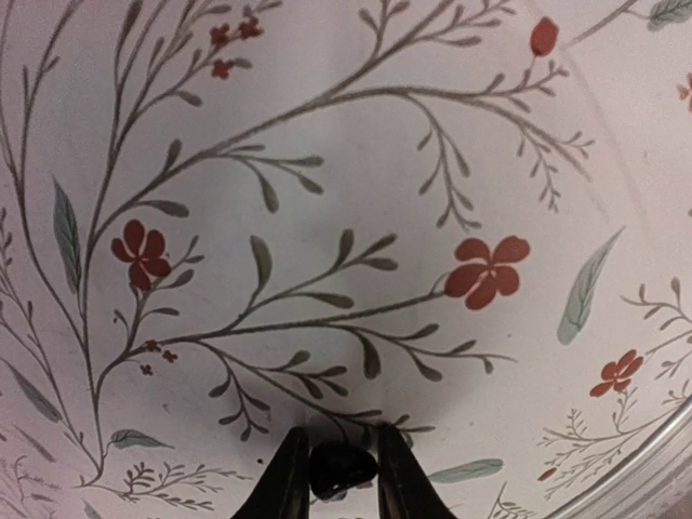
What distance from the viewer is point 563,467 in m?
0.104

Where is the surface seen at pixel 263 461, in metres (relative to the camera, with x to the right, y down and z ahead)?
(-0.024, 0.063, 0.098)

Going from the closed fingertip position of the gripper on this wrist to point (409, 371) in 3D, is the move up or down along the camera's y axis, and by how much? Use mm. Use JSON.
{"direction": "up", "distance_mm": 24}

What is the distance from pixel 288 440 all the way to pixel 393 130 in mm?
74

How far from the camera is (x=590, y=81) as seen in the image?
0.056 m

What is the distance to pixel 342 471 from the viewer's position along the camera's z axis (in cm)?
8.7

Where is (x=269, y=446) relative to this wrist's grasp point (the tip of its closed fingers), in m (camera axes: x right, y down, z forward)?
(-0.021, 0.003, 0.001)

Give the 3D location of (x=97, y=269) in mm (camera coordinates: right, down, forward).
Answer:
(-57, 4, 73)

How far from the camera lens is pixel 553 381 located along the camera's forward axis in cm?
8.5

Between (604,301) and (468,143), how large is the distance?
0.054 meters

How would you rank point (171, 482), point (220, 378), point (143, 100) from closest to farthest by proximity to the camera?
point (143, 100), point (220, 378), point (171, 482)

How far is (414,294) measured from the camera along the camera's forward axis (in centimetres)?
7.4

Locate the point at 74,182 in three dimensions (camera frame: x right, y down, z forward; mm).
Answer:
(-59, -16, 65)

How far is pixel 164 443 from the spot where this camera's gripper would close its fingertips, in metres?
0.058

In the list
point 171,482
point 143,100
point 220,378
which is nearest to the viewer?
point 143,100

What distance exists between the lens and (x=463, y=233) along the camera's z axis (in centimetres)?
6.9

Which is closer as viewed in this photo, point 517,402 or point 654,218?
point 654,218

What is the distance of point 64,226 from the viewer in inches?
2.72

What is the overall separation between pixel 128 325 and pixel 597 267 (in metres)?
0.113

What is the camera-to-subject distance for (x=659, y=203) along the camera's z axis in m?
0.065

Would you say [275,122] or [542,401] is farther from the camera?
[542,401]

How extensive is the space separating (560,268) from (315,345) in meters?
0.057

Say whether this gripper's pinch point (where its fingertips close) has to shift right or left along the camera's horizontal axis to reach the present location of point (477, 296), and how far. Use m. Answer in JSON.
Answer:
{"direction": "right", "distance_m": 0.028}

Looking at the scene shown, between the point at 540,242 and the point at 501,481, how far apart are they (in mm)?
90

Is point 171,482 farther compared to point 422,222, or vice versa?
point 171,482

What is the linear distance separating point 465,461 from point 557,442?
33 millimetres

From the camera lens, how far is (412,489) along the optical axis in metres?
0.063
